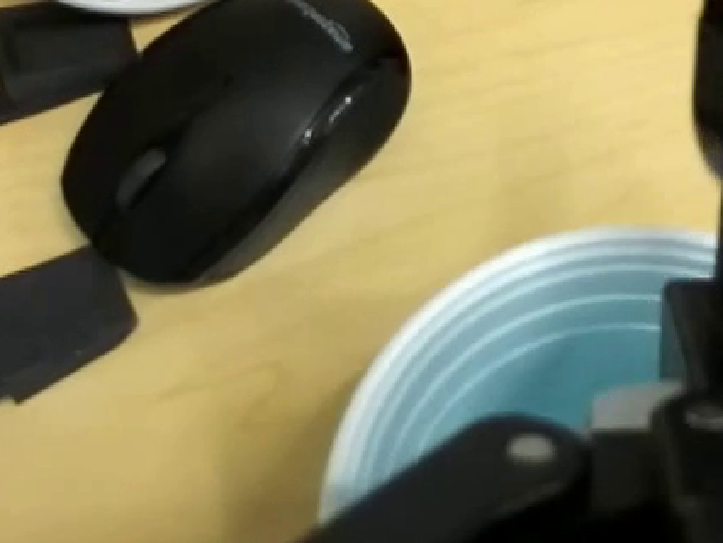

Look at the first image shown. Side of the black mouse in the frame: left.
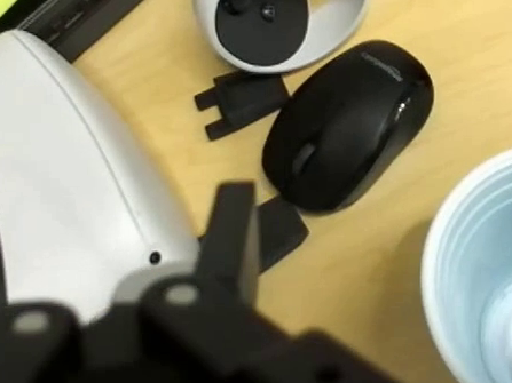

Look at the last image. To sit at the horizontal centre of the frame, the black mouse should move left.
